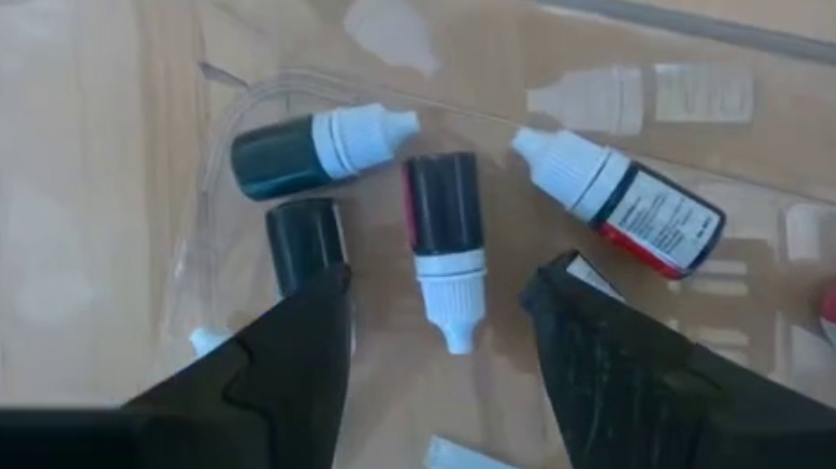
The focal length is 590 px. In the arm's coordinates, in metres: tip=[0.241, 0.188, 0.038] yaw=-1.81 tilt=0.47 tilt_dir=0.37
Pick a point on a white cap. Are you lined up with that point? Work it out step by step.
White cap: pixel (452, 293)
Where the gripper would land: (470, 284)
Gap right in the picture ≈ -0.004 m
Gap up in the picture ≈ -0.003 m
Picture right, in the arm's axes = (cos(yaw), sin(yaw)) = (cos(-1.81), sin(-1.81)) = (-0.237, -0.972)
Picture up, in the arm's axes = (-sin(yaw), cos(yaw)) = (0.972, -0.237)
Move = gap right × picture right + gap up × picture up = -0.004 × (-0.237, -0.972) + (-0.003) × (0.972, -0.237) = (-0.002, 0.005) m
Goal = tip + move = (0.241, 0.188) + (-0.002, 0.005) = (0.239, 0.193) m
Length of the move = √((-0.002)² + 0.005²) = 0.005 m
Lined up (within 0.02 m)? 0.005 < 0.02, so yes
